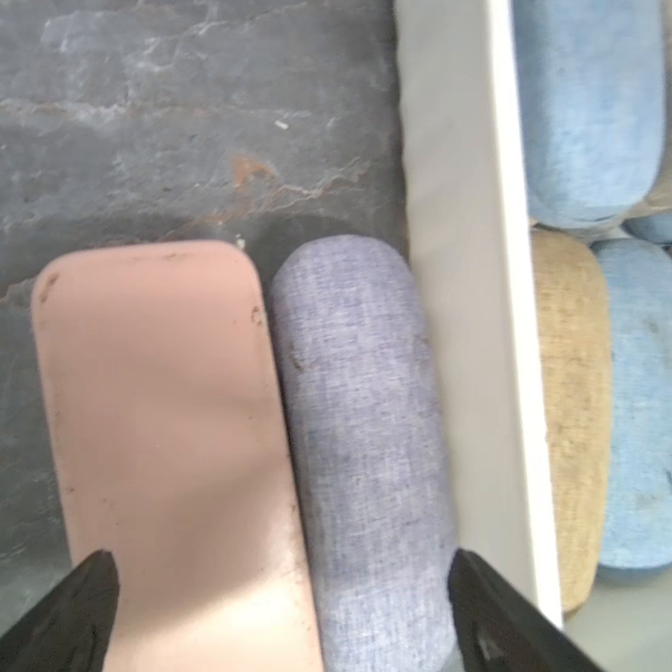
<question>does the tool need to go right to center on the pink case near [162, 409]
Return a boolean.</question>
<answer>False</answer>
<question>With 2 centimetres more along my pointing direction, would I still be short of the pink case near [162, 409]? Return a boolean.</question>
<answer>True</answer>
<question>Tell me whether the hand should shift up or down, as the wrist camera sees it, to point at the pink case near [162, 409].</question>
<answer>up</answer>
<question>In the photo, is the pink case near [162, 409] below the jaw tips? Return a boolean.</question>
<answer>False</answer>
